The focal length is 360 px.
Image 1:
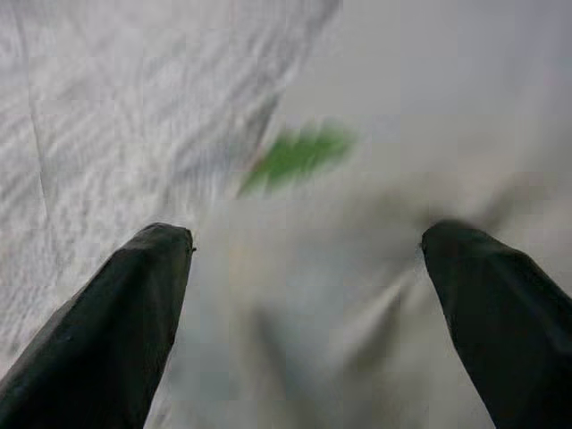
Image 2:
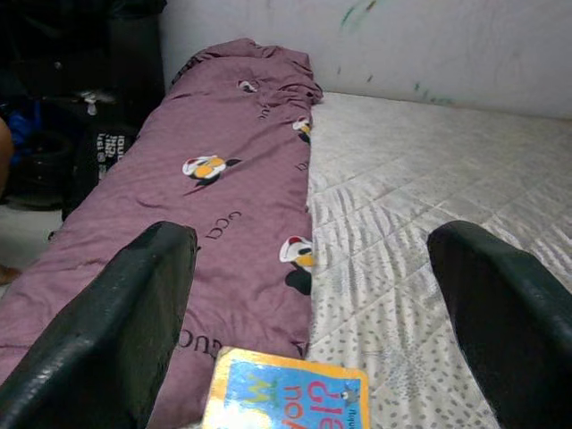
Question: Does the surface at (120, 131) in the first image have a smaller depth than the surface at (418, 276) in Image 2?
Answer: Yes.

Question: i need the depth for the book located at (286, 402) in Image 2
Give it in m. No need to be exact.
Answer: About 0.40 m.

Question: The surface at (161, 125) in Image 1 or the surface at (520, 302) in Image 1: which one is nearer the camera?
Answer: The surface at (520, 302) in Image 1.

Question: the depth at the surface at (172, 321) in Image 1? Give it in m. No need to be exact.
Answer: About 0.09 m.

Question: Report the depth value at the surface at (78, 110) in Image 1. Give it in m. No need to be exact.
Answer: About 0.43 m.

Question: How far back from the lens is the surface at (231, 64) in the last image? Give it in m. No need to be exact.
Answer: About 1.19 m.

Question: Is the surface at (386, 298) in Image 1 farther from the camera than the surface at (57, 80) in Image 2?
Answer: No.

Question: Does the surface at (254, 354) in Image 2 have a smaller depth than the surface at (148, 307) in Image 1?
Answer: No.

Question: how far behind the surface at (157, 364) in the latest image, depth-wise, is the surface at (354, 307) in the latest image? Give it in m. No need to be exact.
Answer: About 0.47 m.

